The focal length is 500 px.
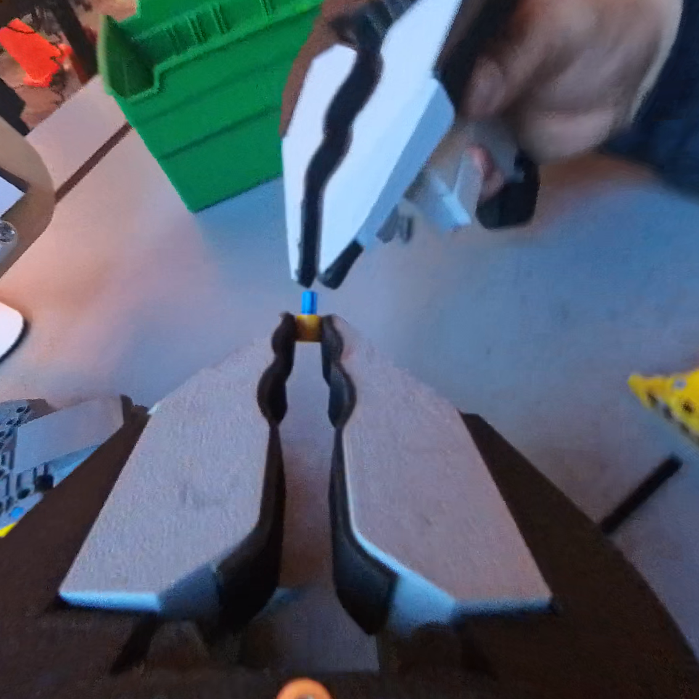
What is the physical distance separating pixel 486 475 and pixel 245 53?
325 millimetres

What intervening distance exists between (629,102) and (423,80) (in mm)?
131

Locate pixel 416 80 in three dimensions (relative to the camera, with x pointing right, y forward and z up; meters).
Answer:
(0.018, 0.150, 0.078)

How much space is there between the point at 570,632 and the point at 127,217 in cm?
43.2

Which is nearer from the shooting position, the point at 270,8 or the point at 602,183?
the point at 602,183

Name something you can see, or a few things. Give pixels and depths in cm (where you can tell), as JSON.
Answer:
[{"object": "table", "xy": [678, 338], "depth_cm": 23.1}, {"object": "thin black axle", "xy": [640, 492], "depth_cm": 18.9}, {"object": "small yellow bushing", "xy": [308, 328]}, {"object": "green bin", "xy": [230, 82], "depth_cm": 32.6}]

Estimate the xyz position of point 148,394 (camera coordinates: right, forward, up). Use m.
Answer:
(-0.116, 0.273, -0.026)

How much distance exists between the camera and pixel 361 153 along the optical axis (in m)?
0.150

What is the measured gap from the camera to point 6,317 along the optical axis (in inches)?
13.54

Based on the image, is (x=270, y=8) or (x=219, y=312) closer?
(x=219, y=312)

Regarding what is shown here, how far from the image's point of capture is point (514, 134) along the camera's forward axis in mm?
232

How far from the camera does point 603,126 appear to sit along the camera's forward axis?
0.758 feet

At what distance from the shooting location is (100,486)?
0.076 metres

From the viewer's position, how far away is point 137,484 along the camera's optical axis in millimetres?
77

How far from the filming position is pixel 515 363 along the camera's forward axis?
0.785 feet

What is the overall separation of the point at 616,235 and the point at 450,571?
26.0 cm

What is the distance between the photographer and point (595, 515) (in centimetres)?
19.0
